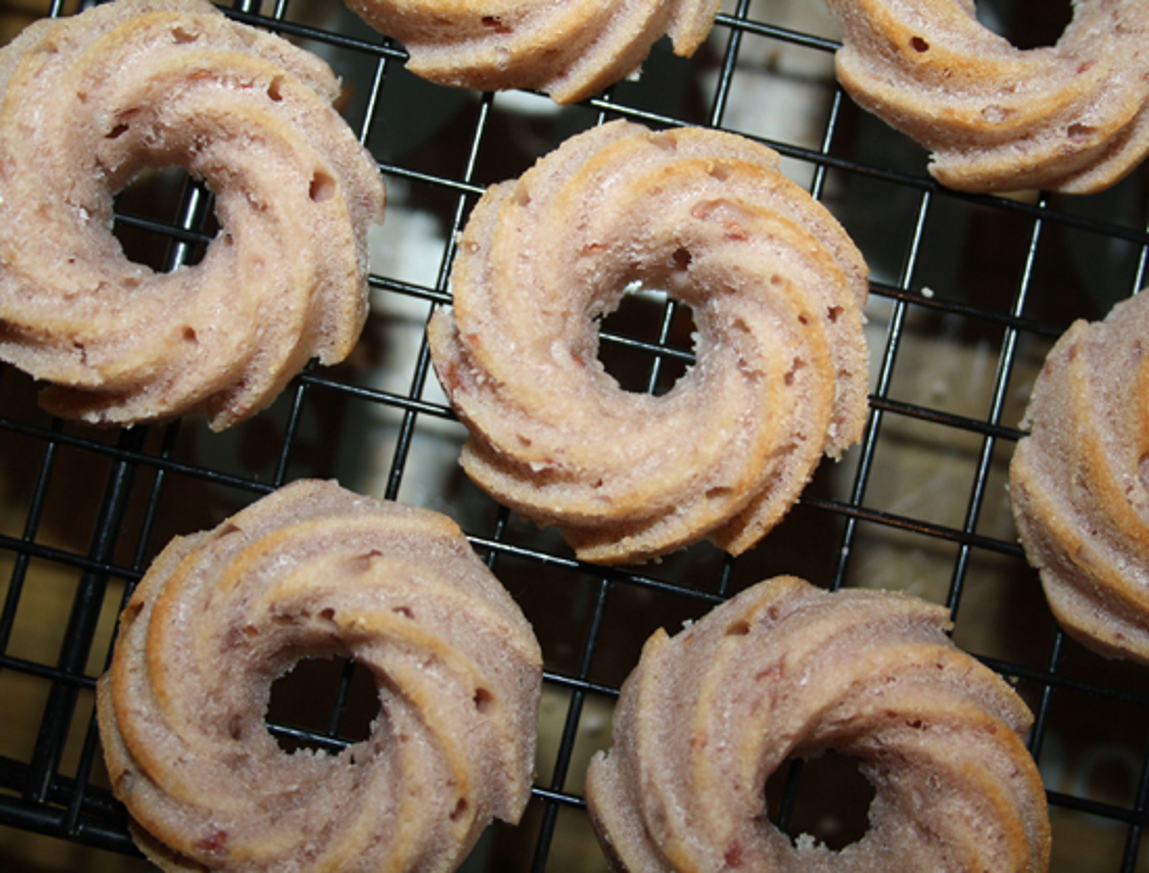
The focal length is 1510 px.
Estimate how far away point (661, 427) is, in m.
0.259
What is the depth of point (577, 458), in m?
0.256
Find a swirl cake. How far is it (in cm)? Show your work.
Location: (740, 356)
Edge pixels: (548, 523), (765, 151)
Size in pixels = √((765 − 548)² + (523 − 151)²) = 431 px
Real size ≈ 7.4 cm
Depth = focal length × real size ÷ size in pixels = 1510 × 7.4 ÷ 431 = 25.9 cm
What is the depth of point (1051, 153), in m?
0.272
